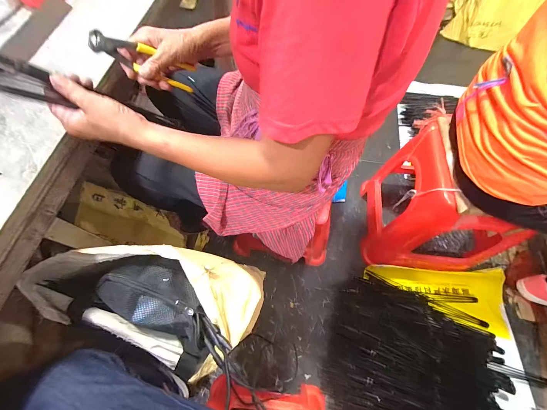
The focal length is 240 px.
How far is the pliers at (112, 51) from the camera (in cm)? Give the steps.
Edges: (89, 46), (192, 89)
Real size across the view ~ 19.1 cm
Apparent size = sqrt((192 - 89)**2 + (89 - 46)**2) = 112 px
Depth = focal length * real size / apparent size = 240 * 19.1 / 112 = 40.9 cm
